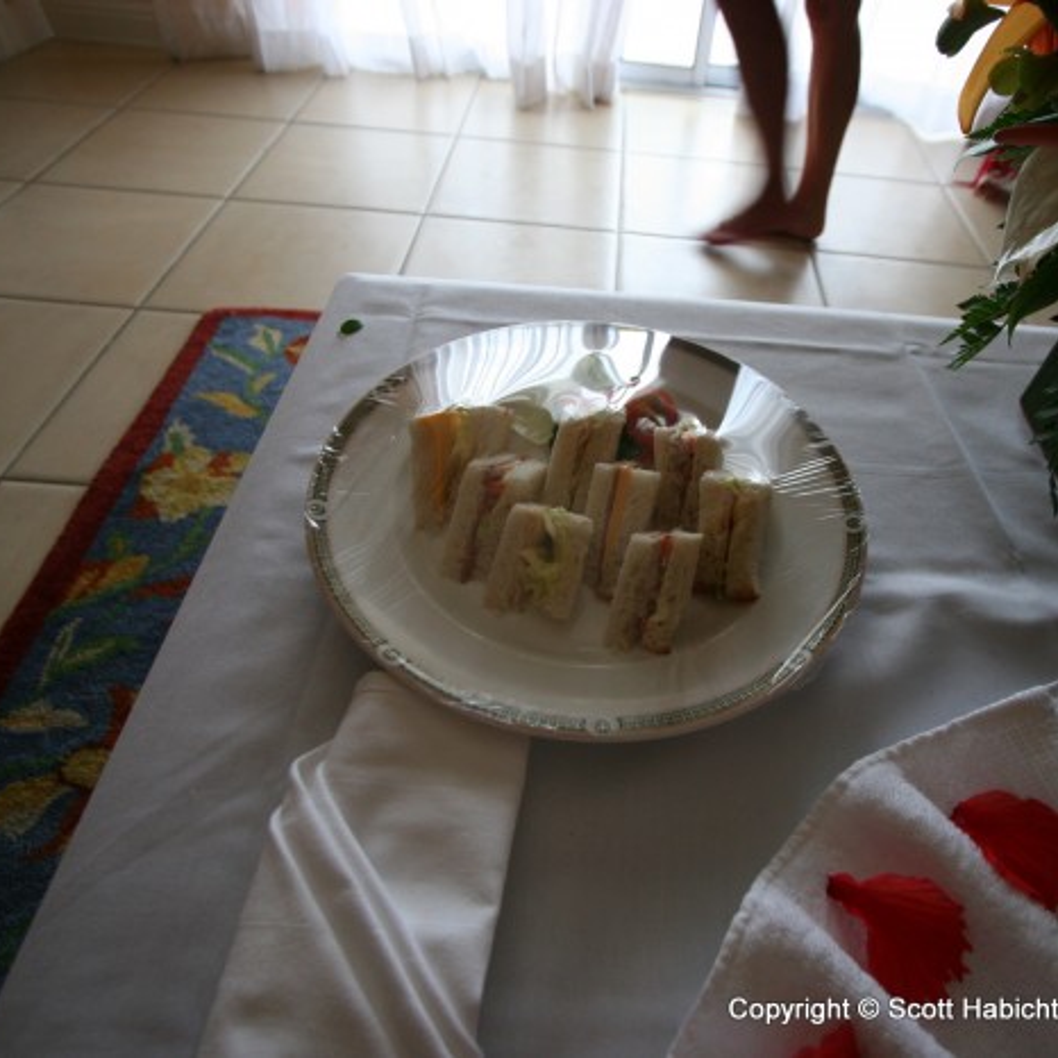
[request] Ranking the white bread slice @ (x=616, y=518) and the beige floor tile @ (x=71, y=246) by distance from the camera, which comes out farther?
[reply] The beige floor tile.
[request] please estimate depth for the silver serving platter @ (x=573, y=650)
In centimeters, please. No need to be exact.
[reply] About 41 cm.
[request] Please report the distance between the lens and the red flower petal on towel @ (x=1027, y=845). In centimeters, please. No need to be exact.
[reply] About 32 cm.
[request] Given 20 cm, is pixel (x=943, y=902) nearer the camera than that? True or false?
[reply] False.
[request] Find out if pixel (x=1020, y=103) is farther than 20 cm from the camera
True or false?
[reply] True.
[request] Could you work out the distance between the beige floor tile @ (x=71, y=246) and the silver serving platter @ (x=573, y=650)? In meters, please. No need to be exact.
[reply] About 1.02 m.
